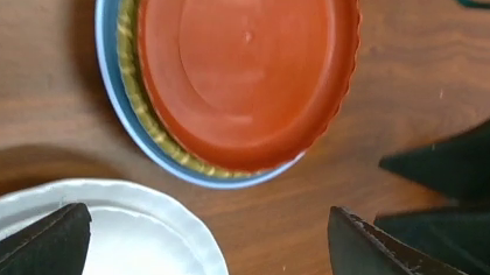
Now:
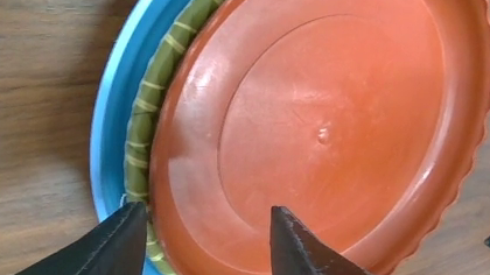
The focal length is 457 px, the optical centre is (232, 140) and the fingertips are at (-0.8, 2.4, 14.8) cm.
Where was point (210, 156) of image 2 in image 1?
[172, 38]
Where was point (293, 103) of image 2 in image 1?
[226, 7]
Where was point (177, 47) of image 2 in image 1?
out of view
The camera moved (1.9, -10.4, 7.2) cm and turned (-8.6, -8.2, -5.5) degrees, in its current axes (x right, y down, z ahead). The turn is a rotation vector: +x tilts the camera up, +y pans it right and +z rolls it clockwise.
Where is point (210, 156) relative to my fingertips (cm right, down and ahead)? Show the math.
Match in image 1: (172, 38)
Lens distortion: small
Corrected for the turn = (172, 38) rotated by (8.6, 8.2, 5.5) degrees = (250, -38)
Disparity in y = -38 - 156 = -194 px
Pixels from centre = -38 - 140 = -178 px
Depth = (focal length × move down - pixels from centre × move ahead) / disparity = (457 × (-10.4) - (-178) × 7.2) / (-194) = (-4752.8 - (-1281.6)) / (-194) = -3471.2 / (-194) = 17.9 cm
Right of the camera = (x - centre x) × depth / focal length = (210 - 232) × 17.9 / 457 = -0.9 cm
Down from the camera = (y - centre y) × depth / focal length = (156 - 140) × 17.9 / 457 = 0.6 cm
From the fingertips = (right, down, depth) - fingertips = (-0.9, 0.6, 17.9) - (-0.8, 2.4, 14.8) = (-0.1, -1.8, 3.1) cm
Between the fingers? no
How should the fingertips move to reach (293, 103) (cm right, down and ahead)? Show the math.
Match in image 1: (226, 7)
Lens distortion: small
Corrected for the turn = (226, 7) rotated by (8.6, 8.2, 5.5) degrees = (311, -70)
Disparity in y = -70 - 103 = -173 px
Pixels from centre = -70 - 140 = -210 px
Depth = (focal length × move down - pixels from centre × move ahead) / disparity = (457 × (-10.4) - (-210) × 7.2) / (-173) = (-4752.8 - (-1512)) / (-173) = -3240.8 / (-173) = 18.7 cm
Right of the camera = (x - centre x) × depth / focal length = (293 - 232) × 18.7 / 457 = 2.5 cm
Down from the camera = (y - centre y) × depth / focal length = (103 - 140) × 18.7 / 457 = -1.5 cm
From the fingertips = (right, down, depth) - fingertips = (2.5, -1.5, 18.7) - (-0.8, 2.4, 14.8) = (3.3, -3.9, 3.9) cm
Between the fingers? no
